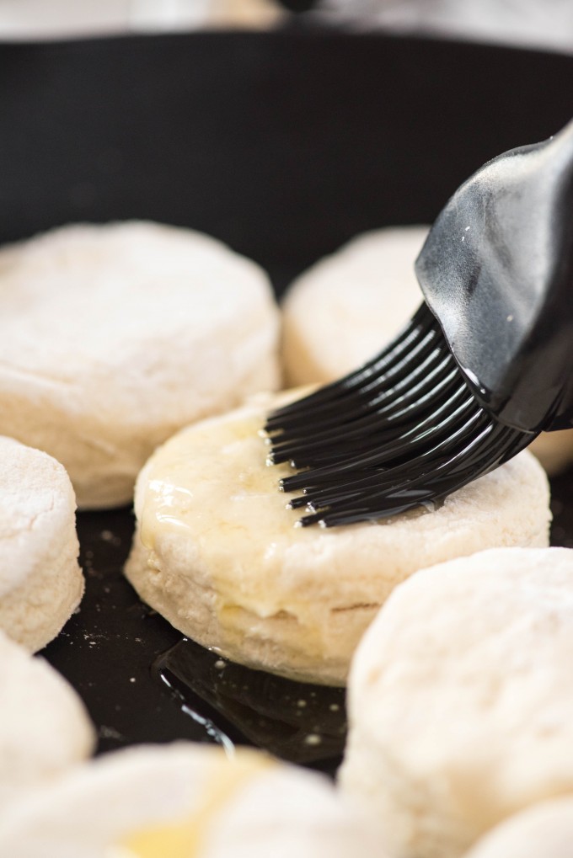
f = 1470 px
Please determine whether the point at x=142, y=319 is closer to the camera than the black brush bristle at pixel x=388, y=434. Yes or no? No.
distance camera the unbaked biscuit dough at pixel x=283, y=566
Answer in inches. 8.6 in from the camera.
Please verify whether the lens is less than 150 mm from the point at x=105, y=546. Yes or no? No.
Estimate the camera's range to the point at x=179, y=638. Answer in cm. Approximately 23.4 cm.
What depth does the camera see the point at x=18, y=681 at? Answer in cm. The depth is 19.5 cm.
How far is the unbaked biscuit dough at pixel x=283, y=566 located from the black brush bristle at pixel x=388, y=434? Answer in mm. Estimated: 32 mm.
